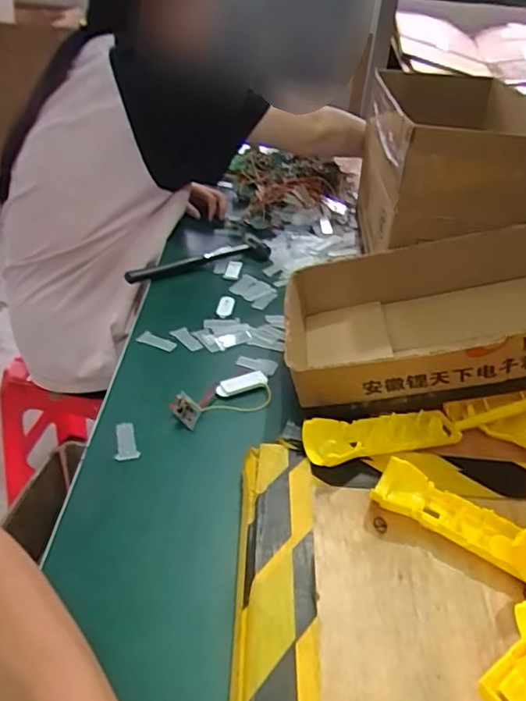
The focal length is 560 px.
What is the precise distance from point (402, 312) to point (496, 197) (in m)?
0.176

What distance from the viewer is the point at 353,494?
50.0cm

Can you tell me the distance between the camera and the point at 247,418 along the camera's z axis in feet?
1.969

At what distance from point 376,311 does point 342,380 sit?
20.0 centimetres

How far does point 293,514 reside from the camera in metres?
0.477

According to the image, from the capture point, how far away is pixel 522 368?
519mm

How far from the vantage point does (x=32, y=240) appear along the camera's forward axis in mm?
944

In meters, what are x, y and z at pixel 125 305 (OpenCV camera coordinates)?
(-0.228, -0.074, 0.920)

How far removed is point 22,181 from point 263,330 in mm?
525

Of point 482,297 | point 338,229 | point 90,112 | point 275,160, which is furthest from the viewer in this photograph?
point 275,160

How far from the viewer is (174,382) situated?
2.086 ft

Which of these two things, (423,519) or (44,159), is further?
(44,159)

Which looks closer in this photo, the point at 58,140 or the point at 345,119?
the point at 58,140

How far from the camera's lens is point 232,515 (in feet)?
1.618

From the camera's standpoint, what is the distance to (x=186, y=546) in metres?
0.471

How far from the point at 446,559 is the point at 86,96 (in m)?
0.820

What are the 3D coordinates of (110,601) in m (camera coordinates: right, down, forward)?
(-0.115, 0.189, 0.419)

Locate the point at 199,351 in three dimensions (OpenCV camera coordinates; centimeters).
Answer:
(-7.9, 0.1, 69.2)

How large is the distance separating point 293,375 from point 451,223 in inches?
11.62

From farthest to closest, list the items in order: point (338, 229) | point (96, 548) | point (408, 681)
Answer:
1. point (338, 229)
2. point (96, 548)
3. point (408, 681)

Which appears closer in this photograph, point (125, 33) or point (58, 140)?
point (58, 140)

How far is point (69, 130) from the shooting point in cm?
87.9

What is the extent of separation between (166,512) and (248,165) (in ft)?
2.943
